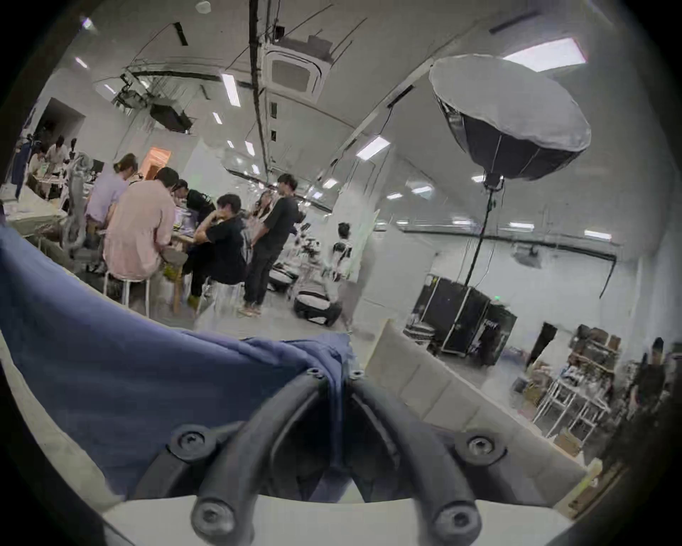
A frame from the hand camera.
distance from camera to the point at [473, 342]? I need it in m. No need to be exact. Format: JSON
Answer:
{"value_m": 3.5}
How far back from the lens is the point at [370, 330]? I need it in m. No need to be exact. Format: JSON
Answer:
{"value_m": 3.2}
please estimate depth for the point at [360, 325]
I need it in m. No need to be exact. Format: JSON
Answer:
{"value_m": 3.2}
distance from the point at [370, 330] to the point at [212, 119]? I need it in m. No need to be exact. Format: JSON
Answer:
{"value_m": 7.4}
